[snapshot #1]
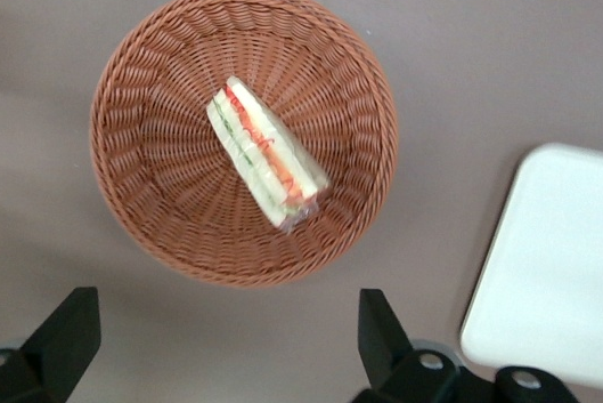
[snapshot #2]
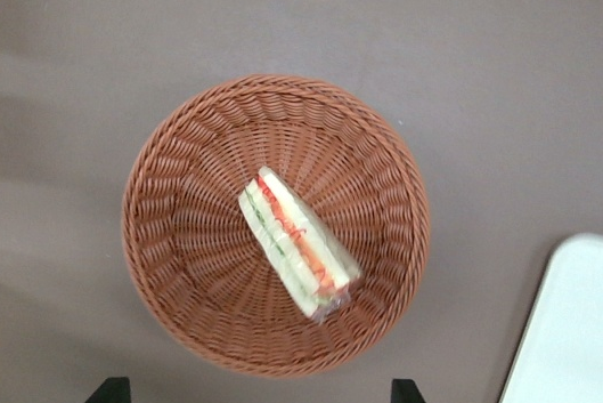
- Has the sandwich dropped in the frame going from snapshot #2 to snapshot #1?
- no
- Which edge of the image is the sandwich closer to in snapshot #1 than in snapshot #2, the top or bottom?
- top
